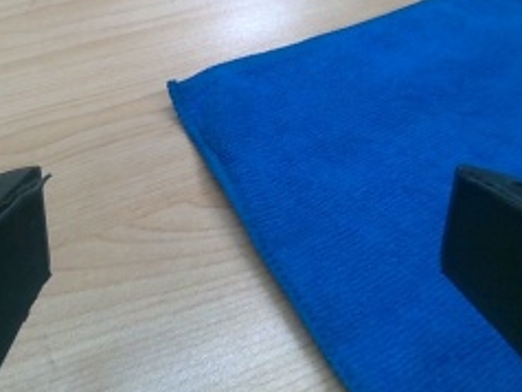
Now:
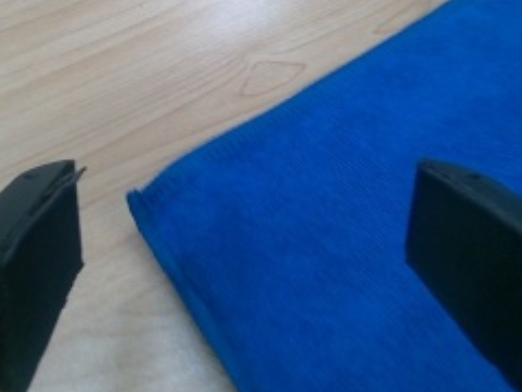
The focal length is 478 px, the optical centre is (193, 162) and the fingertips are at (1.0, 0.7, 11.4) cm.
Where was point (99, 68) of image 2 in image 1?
[132, 44]
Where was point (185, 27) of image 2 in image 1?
[208, 23]
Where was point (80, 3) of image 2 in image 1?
out of view
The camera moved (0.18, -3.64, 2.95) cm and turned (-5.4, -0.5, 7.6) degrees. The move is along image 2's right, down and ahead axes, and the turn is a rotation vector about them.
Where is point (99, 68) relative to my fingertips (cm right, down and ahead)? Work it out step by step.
Same point in image 1: (132, 44)
Lens distortion: small
Without the rotation = (132, 44) rotated by (5.4, 0.5, -7.6) degrees = (116, 4)
Disparity in y = 4 − 68 = -64 px
Pixels from centre = 4 − 162 = -158 px
Depth = (focal length × move down − pixels from centre × move ahead) ÷ disparity = (478 × (-3.64) − (-158) × 2.95) ÷ (-64) = (-1739.92 − (-466.1)) ÷ (-64) = -1273.82 ÷ (-64) = 19.9 cm
Right of the camera = (x − centre x) × depth ÷ focal length = (99 − 193) × 19.9 ÷ 478 = -3.9 cm
Down from the camera = (y − centre y) × depth ÷ focal length = (68 − 162) × 19.9 ÷ 478 = -3.9 cm
Offset = (right, down, depth) − fingertips = (-3.9, -3.9, 19.9) − (1.0, 0.7, 11.4) = (-4.9, -4.6, 8.5) cm
Between the fingers? no
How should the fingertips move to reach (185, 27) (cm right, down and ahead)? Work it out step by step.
Same point in image 1: (208, 23)
Lens distortion: small
Without the rotation = (208, 23) rotated by (5.4, 0.5, -7.6) degrees = (191, -28)
Disparity in y = -28 − 27 = -55 px
Pixels from centre = -28 − 162 = -190 px
Depth = (focal length × move down − pixels from centre × move ahead) ÷ disparity = (478 × (-3.64) − (-190) × 2.95) ÷ (-55) = (-1739.92 − (-560.5)) ÷ (-55) = -1179.42 ÷ (-55) = 21.4 cm
Right of the camera = (x − centre x) × depth ÷ focal length = (185 − 193) × 21.4 ÷ 478 = -0.4 cm
Down from the camera = (y − centre y) × depth ÷ focal length = (27 − 162) × 21.4 ÷ 478 = -6.0 cm
Offset = (right, down, depth) − fingertips = (-0.4, -6.0, 21.4) − (1.0, 0.7, 11.4) = (-1.4, -6.7, 10.0) cm
Between the fingers? no
